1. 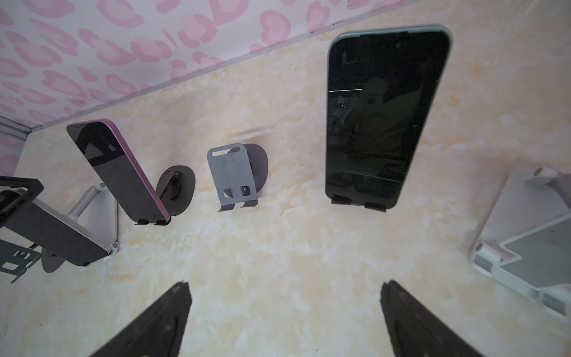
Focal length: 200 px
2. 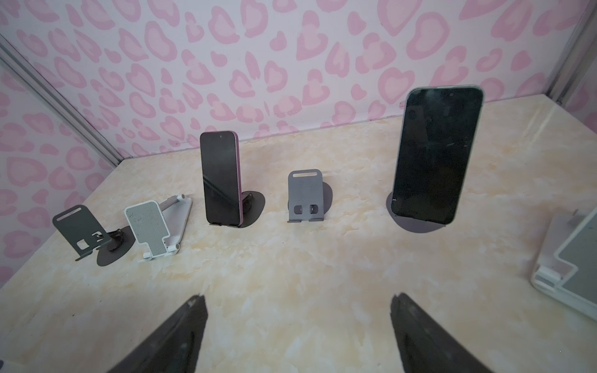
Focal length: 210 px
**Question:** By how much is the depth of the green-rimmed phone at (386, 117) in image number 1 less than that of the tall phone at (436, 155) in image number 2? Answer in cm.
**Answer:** 9.0 centimeters

